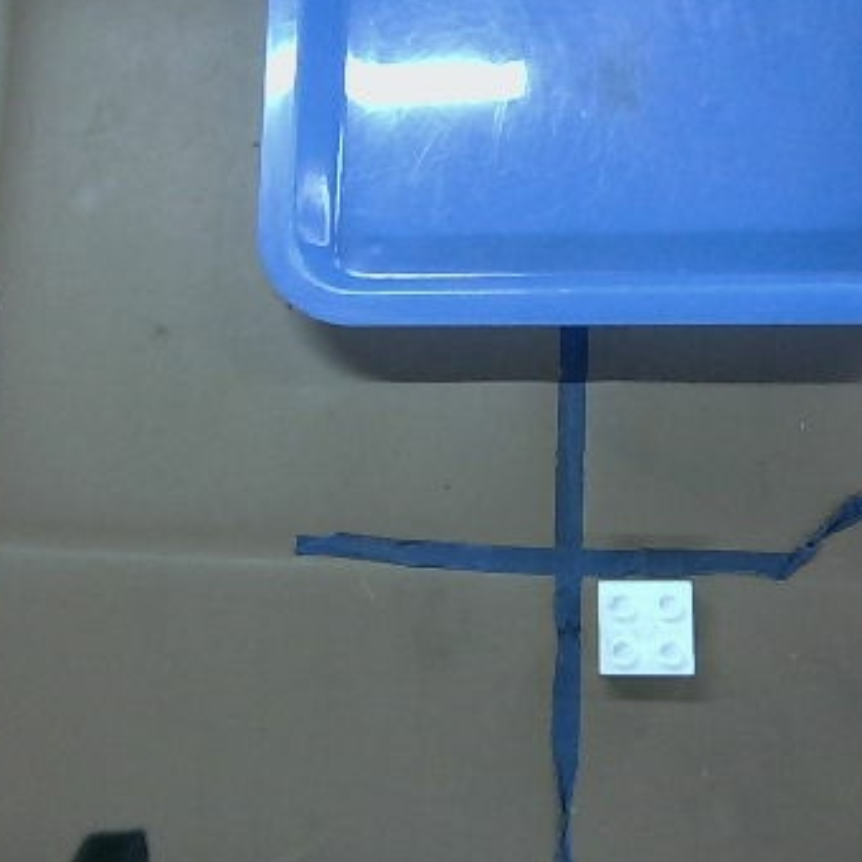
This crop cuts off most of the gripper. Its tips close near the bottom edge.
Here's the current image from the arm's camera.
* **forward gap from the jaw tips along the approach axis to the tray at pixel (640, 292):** 25.3 centimetres.
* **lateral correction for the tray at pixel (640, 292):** Right.
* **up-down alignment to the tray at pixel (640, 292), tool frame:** Up: 7.8 centimetres.
